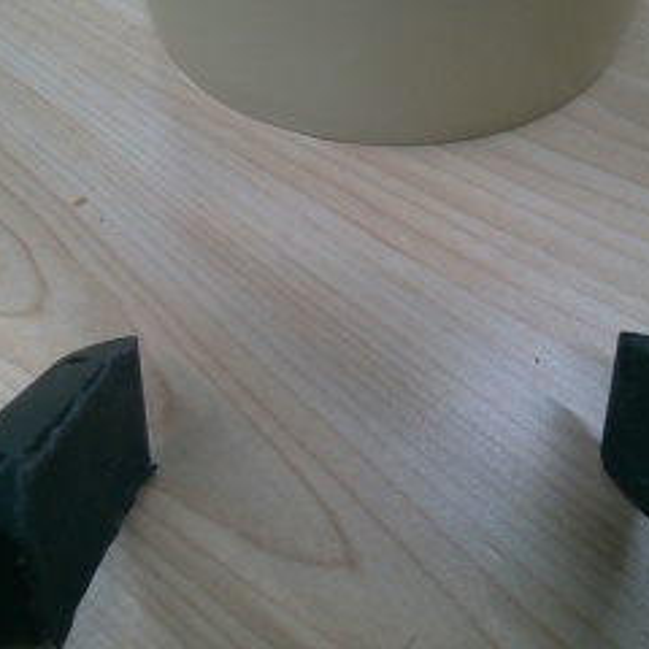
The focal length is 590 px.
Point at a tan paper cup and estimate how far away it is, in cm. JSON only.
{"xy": [358, 71], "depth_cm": 12.1}
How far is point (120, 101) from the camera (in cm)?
14.5
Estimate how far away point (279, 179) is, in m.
0.132
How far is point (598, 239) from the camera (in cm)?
12.4
